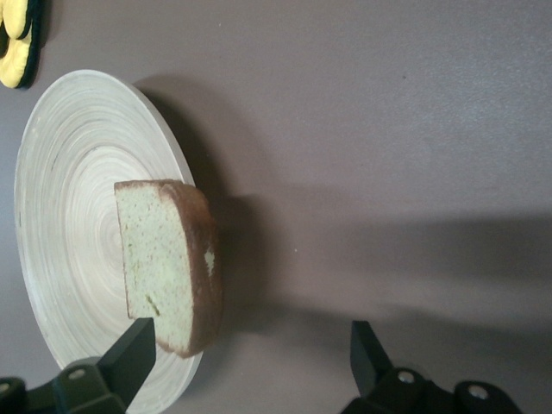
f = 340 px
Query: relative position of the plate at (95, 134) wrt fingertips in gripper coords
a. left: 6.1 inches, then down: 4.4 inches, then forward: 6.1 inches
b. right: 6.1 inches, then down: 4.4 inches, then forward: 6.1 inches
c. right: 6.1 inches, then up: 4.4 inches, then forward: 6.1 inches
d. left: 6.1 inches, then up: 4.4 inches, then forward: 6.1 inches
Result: d. left: 6.1 inches, then up: 4.4 inches, then forward: 6.1 inches
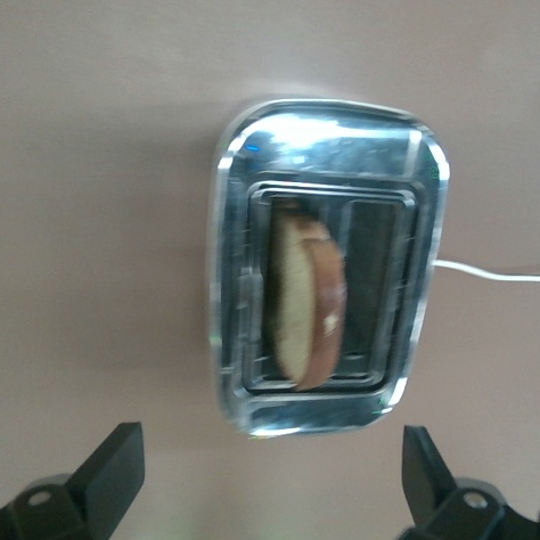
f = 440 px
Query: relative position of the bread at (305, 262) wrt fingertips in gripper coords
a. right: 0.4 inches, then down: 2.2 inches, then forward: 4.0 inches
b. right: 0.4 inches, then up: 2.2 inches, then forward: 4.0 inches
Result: b. right: 0.4 inches, then up: 2.2 inches, then forward: 4.0 inches
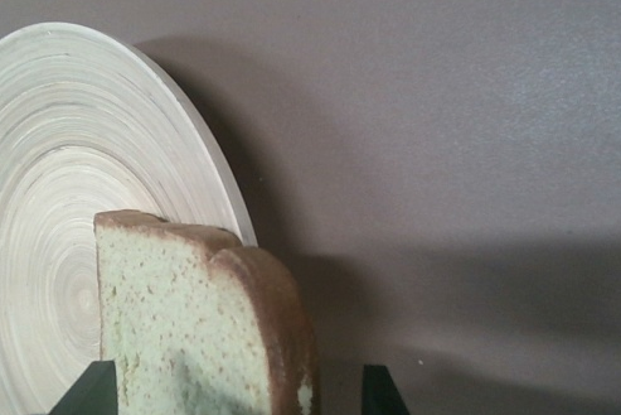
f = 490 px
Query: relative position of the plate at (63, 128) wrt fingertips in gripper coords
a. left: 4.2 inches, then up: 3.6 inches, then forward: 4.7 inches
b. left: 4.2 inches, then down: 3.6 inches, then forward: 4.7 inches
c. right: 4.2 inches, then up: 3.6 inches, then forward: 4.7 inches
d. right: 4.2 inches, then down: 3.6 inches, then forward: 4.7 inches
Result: a. left: 4.2 inches, then up: 3.6 inches, then forward: 4.7 inches
